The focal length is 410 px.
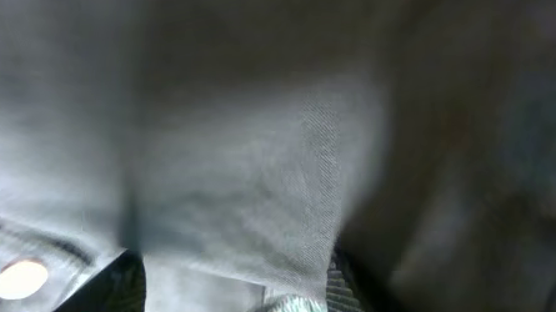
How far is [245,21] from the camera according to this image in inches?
3.26

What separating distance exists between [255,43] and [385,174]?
0.04 meters

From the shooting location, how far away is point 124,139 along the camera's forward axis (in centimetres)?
9.8

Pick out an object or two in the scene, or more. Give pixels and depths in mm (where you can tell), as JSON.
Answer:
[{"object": "metal button", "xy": [19, 278]}, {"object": "grey cloth", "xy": [254, 161], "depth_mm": 101}]

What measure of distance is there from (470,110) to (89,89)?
0.287ft

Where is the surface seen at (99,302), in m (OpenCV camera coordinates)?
(-0.031, 0.026, 0.069)

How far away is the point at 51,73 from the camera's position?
0.09 m

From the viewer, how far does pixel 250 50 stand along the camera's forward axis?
0.282 feet

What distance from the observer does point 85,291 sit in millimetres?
72

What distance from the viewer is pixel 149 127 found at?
0.10m

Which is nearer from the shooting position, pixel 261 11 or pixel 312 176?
pixel 261 11

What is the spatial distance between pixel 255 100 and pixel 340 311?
51mm

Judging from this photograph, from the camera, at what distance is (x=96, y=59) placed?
8.8cm

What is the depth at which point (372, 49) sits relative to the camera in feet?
0.28

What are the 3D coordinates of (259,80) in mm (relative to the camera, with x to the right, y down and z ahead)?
(-4, -17, 90)

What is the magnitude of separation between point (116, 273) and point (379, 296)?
0.05 metres
